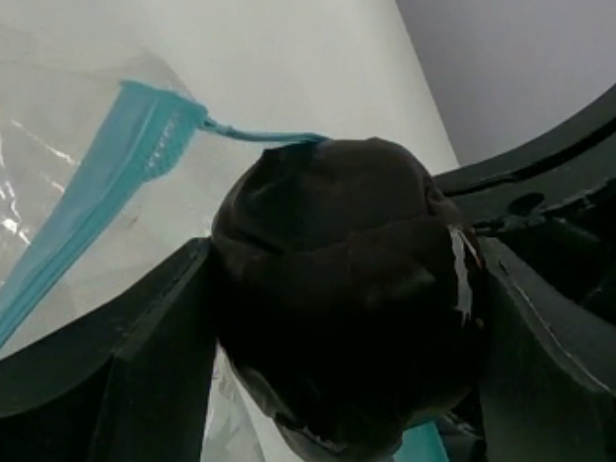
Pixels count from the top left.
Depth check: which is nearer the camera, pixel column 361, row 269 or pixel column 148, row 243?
pixel column 361, row 269
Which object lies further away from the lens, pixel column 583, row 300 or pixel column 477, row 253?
pixel column 583, row 300
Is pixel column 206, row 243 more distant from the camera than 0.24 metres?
Nope.
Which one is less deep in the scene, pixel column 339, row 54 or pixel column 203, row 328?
pixel column 203, row 328
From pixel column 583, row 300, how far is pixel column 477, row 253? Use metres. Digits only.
0.049
